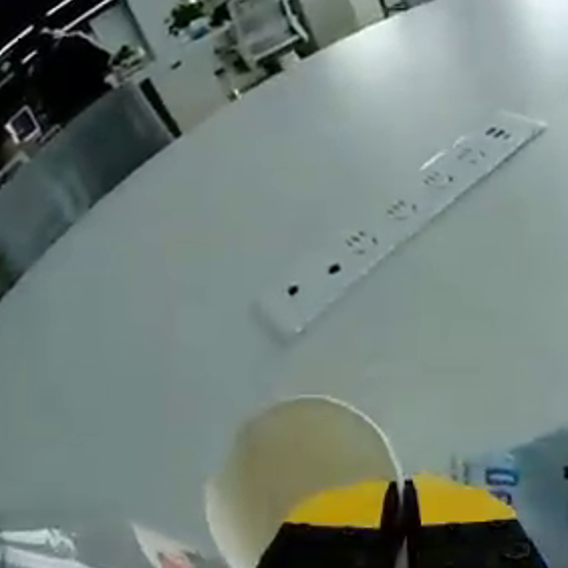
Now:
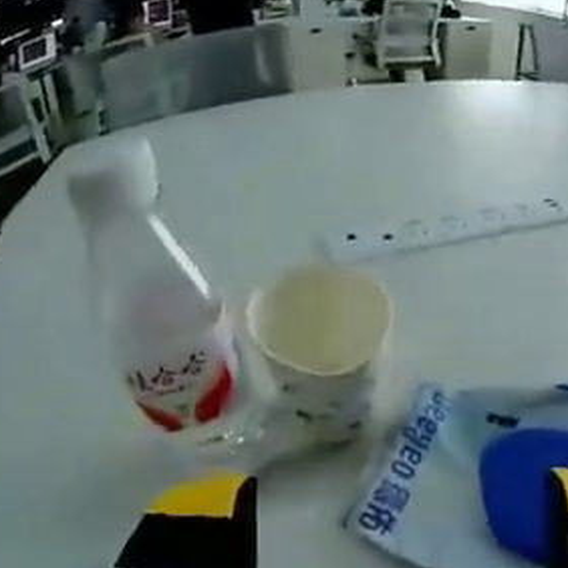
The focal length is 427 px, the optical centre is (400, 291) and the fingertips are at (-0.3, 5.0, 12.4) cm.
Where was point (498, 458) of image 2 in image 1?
out of view
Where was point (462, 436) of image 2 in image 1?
[544, 512]
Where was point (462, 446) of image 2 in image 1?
[549, 526]
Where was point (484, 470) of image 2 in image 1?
out of view
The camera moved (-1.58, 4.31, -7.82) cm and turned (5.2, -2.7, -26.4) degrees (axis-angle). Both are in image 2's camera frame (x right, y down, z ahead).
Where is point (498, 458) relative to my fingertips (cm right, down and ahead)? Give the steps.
In image 1: out of view, so can't triangulate
Estimated depth ≈ 20.0 cm
Right of the camera ≈ 4.9 cm
Down from the camera ≈ 8.4 cm
Offset = (right, down, depth) − fingertips = (4.9, 8.4, 20.0) − (-0.3, 5.0, 12.4) = (5.2, 3.4, 7.6) cm
Would closing now pinch that exact spot? no
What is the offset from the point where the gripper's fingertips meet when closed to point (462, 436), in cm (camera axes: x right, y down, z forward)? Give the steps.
In image 1: (544, 512)
Lens distortion: too large to triangulate
Estimated depth ≈ 21.7 cm
Right of the camera ≈ 3.3 cm
Down from the camera ≈ 7.7 cm
Offset = (right, down, depth) − fingertips = (3.3, 7.7, 21.7) − (-0.3, 5.0, 12.4) = (3.6, 2.7, 9.3) cm
Would closing now pinch that exact spot? no
